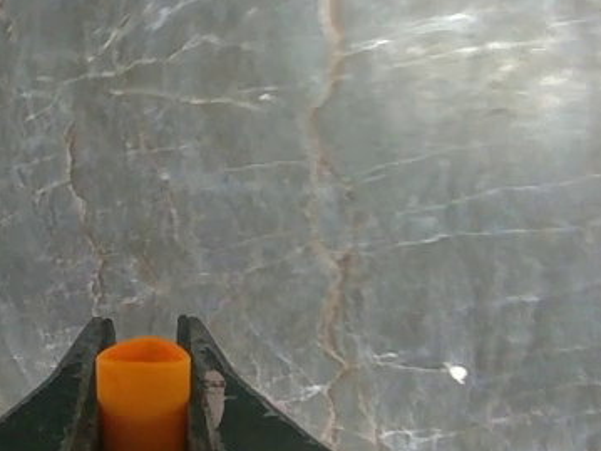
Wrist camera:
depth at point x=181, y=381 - 0.103 m
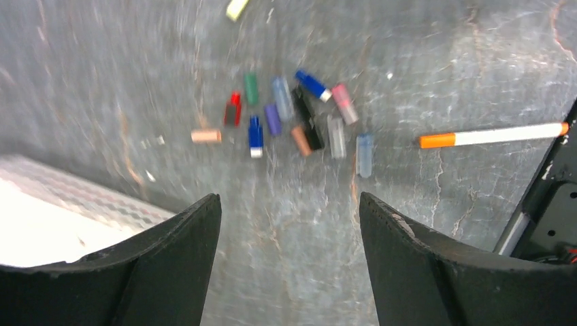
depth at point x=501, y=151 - 0.278 m
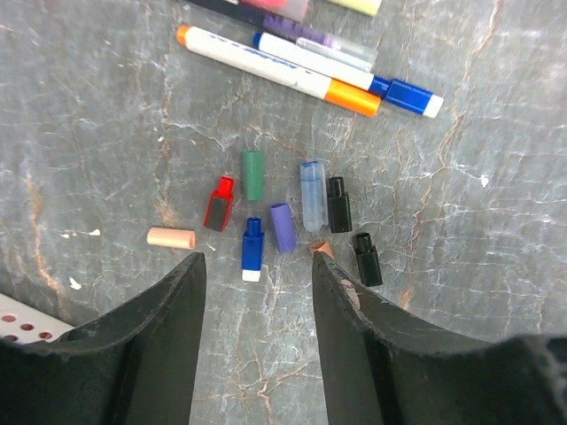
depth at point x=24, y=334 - 0.256 m
